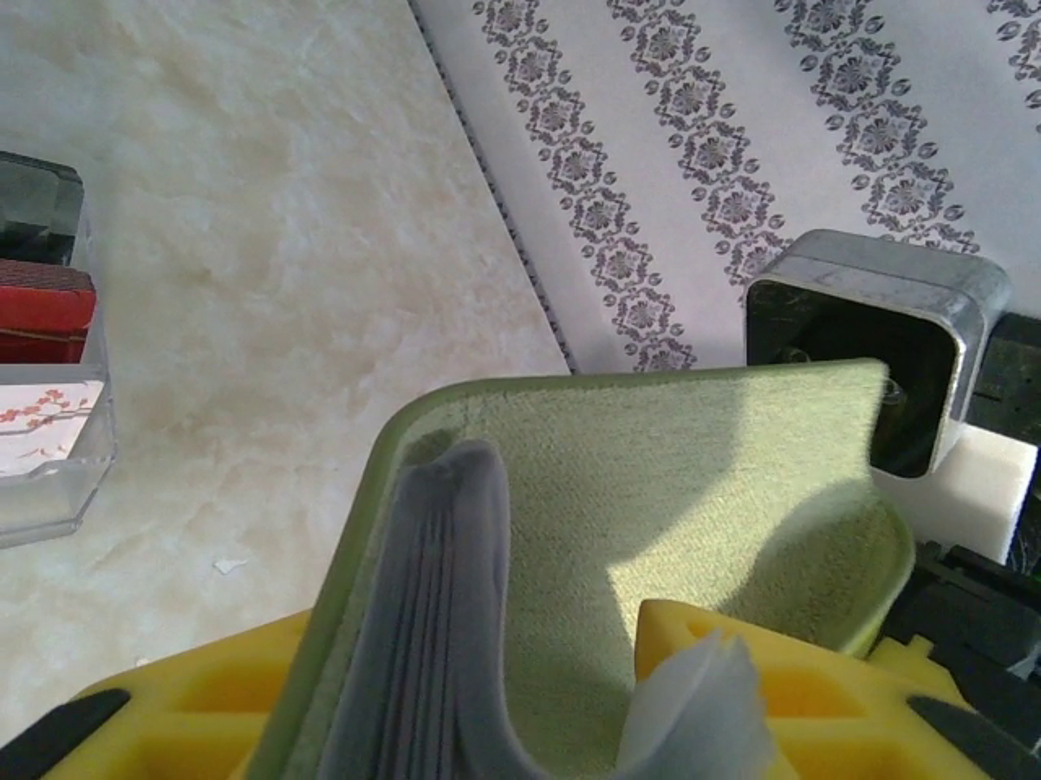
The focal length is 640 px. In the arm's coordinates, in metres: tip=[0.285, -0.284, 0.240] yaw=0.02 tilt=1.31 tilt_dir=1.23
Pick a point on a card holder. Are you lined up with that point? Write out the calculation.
Card holder: pixel (651, 506)
Spot straight below the gripper: left of the image
Gap right in the image: about 0.018 m
Gap up in the image: about 0.024 m
Image right, in the arm's axes = (cos(yaw), sin(yaw)) = (cos(0.02), sin(0.02)) = (1.000, 0.020)
Image up, in the arm's axes = (-sin(yaw), cos(yaw)) = (-0.020, 1.000)
Move = gap right * image right + gap up * image up = 0.018 * (1.000, 0.020) + 0.024 * (-0.020, 1.000) = (0.018, 0.024) m
Target = tip + move = (0.285, -0.284) + (0.018, 0.024) = (0.303, -0.260) m
Distance to move = sqrt(0.018^2 + 0.024^2) = 0.030 m
Lined up (within 0.02 m)? 0.030 >= 0.02, so no
